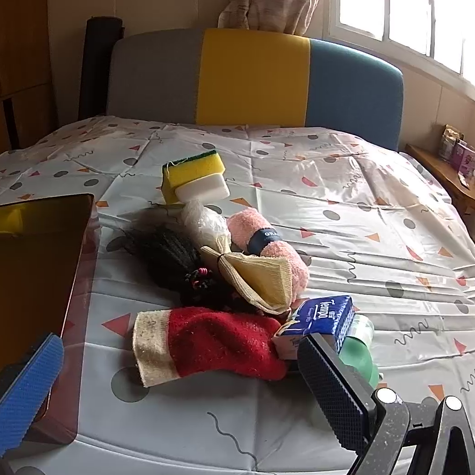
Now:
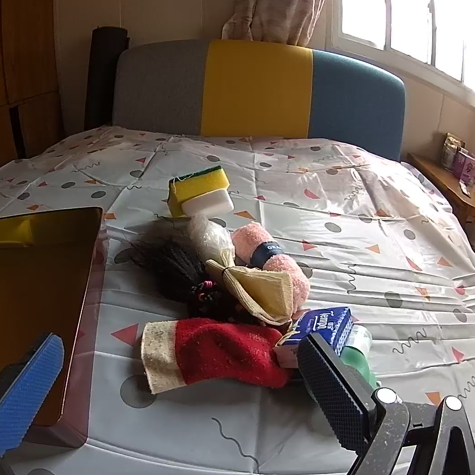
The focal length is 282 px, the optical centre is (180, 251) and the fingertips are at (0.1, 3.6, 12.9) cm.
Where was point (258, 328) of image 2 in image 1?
[255, 317]
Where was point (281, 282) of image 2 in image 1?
[279, 269]
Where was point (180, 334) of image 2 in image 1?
[173, 323]
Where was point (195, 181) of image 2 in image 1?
[190, 165]
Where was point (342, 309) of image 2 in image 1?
[343, 298]
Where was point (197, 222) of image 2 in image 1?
[192, 207]
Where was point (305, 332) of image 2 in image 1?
[305, 322]
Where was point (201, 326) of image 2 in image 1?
[195, 315]
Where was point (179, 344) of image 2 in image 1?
[172, 334]
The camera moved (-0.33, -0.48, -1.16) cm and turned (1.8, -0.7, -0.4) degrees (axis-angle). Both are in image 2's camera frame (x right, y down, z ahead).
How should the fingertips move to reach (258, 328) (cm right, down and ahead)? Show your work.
In image 1: (255, 317)
Lens distortion: small
With the camera's turn undone = (255, 317) rotated by (-1.8, 0.7, 0.4) degrees = (259, 327)
Shift in x = 259 - 258 = 1 px, too small to triangulate
Estimated depth ≈ 22.4 cm
Right of the camera ≈ 6.6 cm
Down from the camera ≈ 6.4 cm
From the fingertips = (right, down, depth) - fingertips = (6.6, 6.4, 22.4) - (0.1, 3.6, 12.9) = (6.5, 2.8, 9.5) cm
If I closed now, would that point be between the fingertips? no
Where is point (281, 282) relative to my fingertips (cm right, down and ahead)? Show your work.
In image 1: (279, 269)
Lens distortion: small
With the camera's turn undone = (279, 269) rotated by (-1.8, 0.7, 0.4) degrees = (283, 279)
Shift in y = 279 - 282 = -3 px, too small to triangulate
Estimated depth ≈ 21.8 cm
Right of the camera ≈ 8.3 cm
Down from the camera ≈ 2.5 cm
From the fingertips = (right, down, depth) - fingertips = (8.3, 2.5, 21.8) - (0.1, 3.6, 12.9) = (8.2, -1.1, 8.9) cm
If I closed now, would that point be between the fingertips? no
